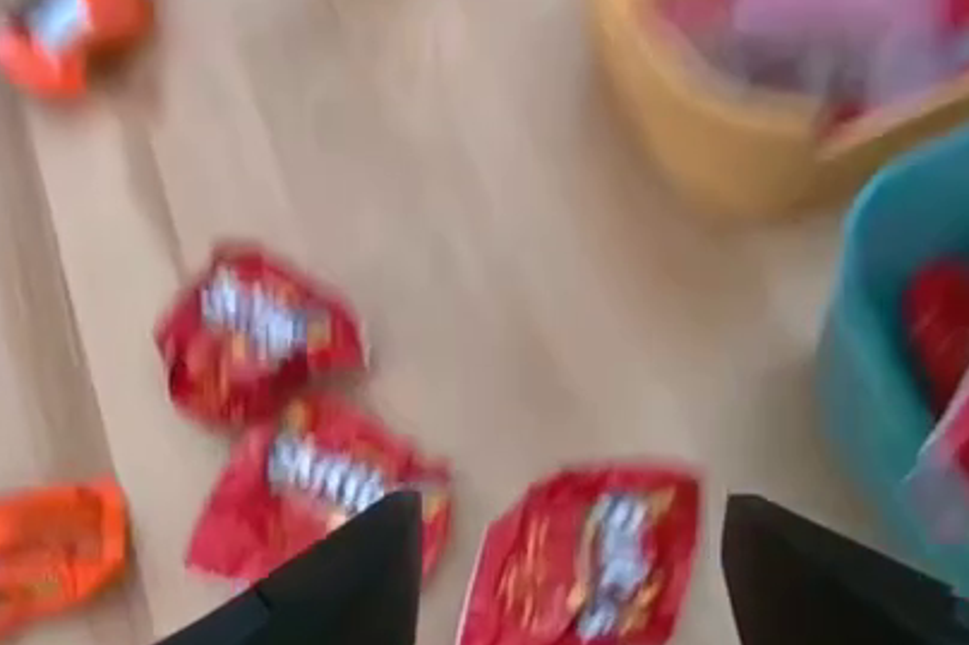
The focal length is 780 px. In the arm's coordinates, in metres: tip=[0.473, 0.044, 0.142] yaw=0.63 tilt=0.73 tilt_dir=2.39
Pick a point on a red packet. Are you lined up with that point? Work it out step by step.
Red packet: at (586, 571)
Where the gripper would land, going straight down: (610, 596)
Offset right in the picture ≈ -0.007 m
Offset up in the picture ≈ 0.007 m
Picture right, in the arm's axes = (cos(yaw), sin(yaw)) = (cos(0.63), sin(0.63)) = (0.808, 0.589)
Picture up, in the arm's axes = (-sin(yaw), cos(yaw)) = (-0.589, 0.808)
Move = offset right × picture right + offset up × picture up = -0.007 × (0.808, 0.589) + 0.007 × (-0.589, 0.808) = (-0.010, 0.002) m
New position = tip + move = (0.473, 0.044) + (-0.010, 0.002) = (0.463, 0.046) m
Distance to move = √((-0.010)² + 0.002²) = 0.010 m
Lined up (within 0.02 m)? 0.010 < 0.02, so yes
